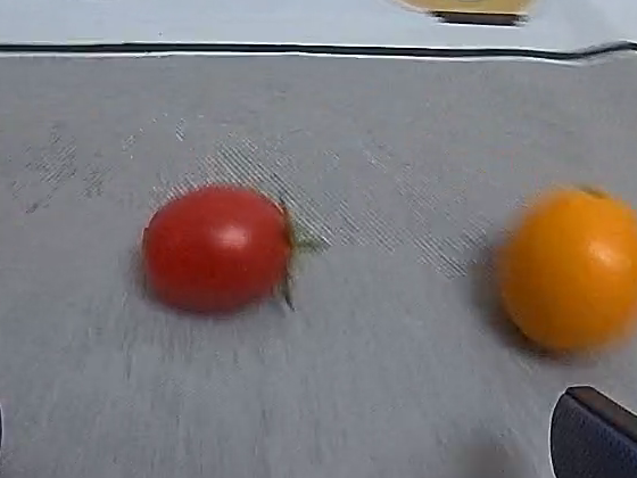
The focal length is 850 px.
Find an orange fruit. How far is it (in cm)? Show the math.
Location: (577, 268)
Endpoints: (567, 188), (583, 355)
Size in the image = sqrt((583 - 567)^2 + (355 - 188)^2) = 168 px
True size ≈ 3.8 cm
Depth = focal length * true size / size in the image = 850 * 3.8 / 168 = 19.2 cm
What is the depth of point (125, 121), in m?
0.25
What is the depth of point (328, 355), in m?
0.19
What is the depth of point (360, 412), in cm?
17.7
